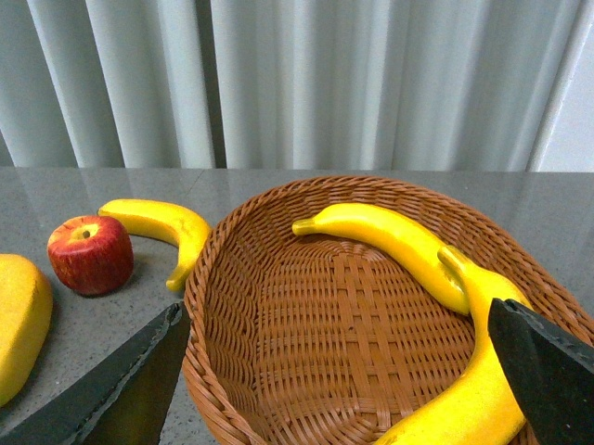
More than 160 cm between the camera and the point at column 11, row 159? no
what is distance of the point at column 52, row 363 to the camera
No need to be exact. 28 cm
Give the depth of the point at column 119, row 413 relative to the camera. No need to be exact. 7 cm
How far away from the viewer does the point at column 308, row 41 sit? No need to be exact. 54 cm
